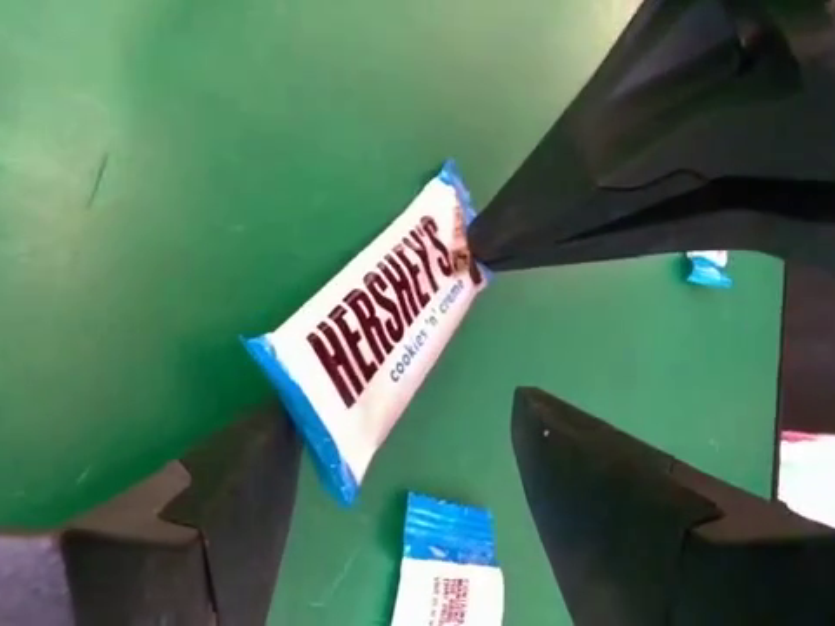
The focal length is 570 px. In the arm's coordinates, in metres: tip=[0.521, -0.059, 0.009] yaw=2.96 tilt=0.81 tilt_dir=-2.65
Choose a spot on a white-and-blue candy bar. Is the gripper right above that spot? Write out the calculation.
White-and-blue candy bar: pixel (378, 331)
Going straight down, the gripper lands at: (406, 415)
Gap right in the image: about -0.007 m
Gap up in the image: about 0.017 m
Image right, in the arm's axes = (cos(yaw), sin(yaw)) = (cos(2.96), sin(2.96)) = (-0.984, 0.181)
Image up, in the arm's axes = (-sin(yaw), cos(yaw)) = (-0.181, -0.984)
Move = gap right * image right + gap up * image up = -0.007 * (-0.984, 0.181) + 0.017 * (-0.181, -0.984) = (0.004, -0.018) m
Goal = tip + move = (0.521, -0.059) + (0.004, -0.018) = (0.525, -0.077) m
Length of the move = sqrt(0.004^2 + (-0.018)^2) = 0.018 m
Lined up (within 0.02 m)? 0.018 < 0.02, so yes
